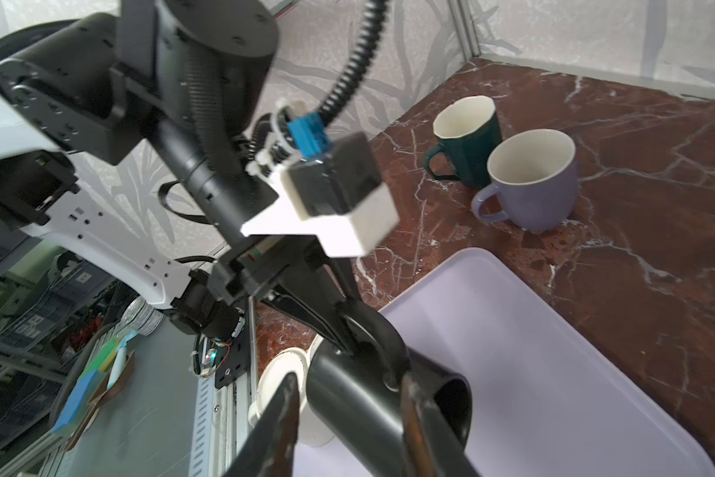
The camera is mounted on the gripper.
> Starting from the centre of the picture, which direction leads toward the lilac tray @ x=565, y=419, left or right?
Right.
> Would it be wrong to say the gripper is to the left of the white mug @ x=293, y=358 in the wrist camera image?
Yes.
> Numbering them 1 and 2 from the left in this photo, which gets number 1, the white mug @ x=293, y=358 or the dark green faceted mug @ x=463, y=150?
The white mug.
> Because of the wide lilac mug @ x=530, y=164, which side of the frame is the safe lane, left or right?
Left.
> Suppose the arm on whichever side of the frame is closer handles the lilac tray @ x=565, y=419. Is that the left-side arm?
No.
